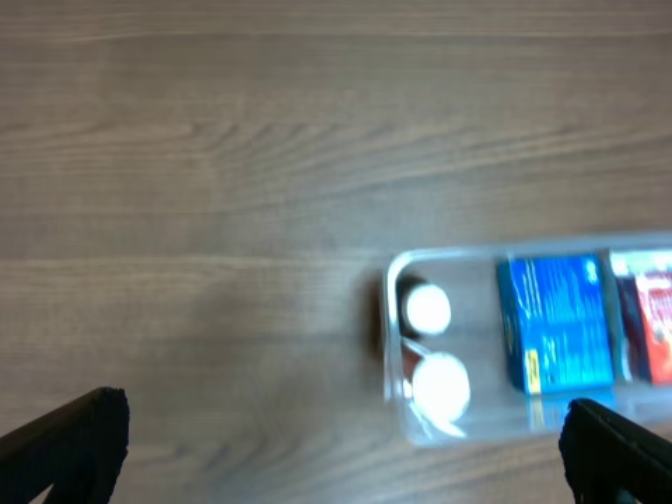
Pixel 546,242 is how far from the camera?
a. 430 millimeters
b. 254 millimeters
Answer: a. 430 millimeters
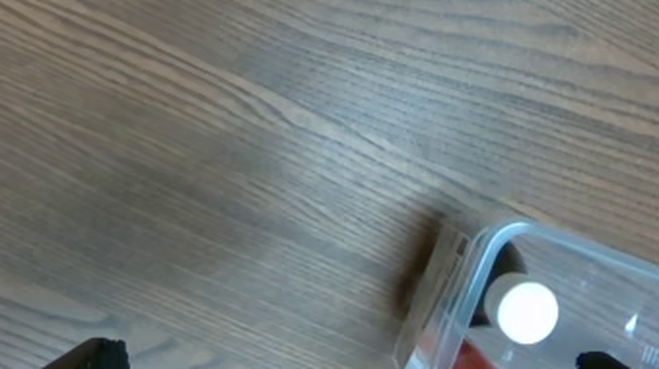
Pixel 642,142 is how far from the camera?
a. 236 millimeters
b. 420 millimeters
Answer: b. 420 millimeters
